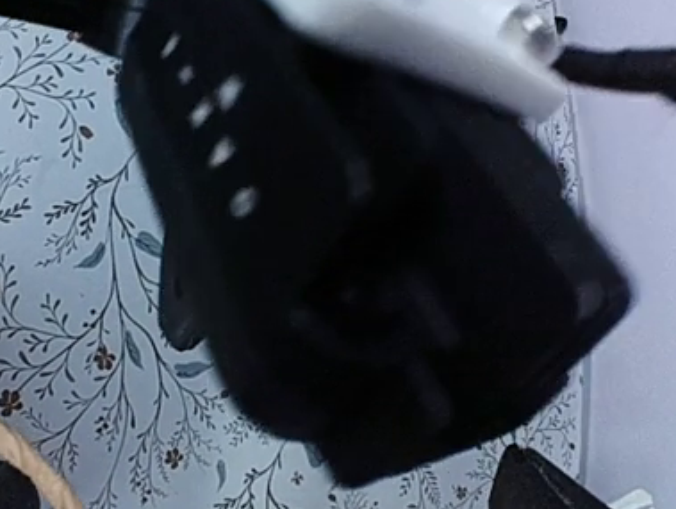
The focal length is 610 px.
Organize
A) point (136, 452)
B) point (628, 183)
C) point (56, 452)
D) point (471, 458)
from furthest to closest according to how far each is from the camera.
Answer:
point (628, 183)
point (471, 458)
point (136, 452)
point (56, 452)

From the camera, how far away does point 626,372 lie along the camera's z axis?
0.640 meters

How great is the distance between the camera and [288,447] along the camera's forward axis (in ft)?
1.508

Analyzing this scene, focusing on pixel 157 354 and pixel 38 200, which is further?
pixel 157 354

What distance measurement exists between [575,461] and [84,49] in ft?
2.119

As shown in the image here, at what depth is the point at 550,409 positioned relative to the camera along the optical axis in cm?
62.0

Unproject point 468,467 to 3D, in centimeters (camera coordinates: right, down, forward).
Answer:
(12.7, 20.2, 55.1)

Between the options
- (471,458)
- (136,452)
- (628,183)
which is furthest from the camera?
(628,183)

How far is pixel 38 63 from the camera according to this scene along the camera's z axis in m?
0.391

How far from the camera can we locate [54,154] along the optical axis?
1.287ft

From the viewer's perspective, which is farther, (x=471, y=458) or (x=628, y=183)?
(x=628, y=183)

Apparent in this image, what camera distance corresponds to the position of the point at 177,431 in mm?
417

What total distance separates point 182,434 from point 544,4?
0.669 meters

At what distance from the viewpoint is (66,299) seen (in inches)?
15.25

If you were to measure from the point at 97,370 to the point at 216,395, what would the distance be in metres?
0.091

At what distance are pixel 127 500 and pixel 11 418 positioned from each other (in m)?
0.100

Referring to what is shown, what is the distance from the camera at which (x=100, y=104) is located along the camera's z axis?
1.360ft

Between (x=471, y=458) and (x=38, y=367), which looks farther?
(x=471, y=458)

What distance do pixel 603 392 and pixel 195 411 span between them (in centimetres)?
48.0

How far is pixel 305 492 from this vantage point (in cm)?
46.3

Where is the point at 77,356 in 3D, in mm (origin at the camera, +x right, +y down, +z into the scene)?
(-175, 73, 386)

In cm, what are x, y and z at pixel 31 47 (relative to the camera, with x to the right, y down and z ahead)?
(-22.5, -15.1, 38.9)

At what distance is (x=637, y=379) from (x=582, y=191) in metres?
0.232
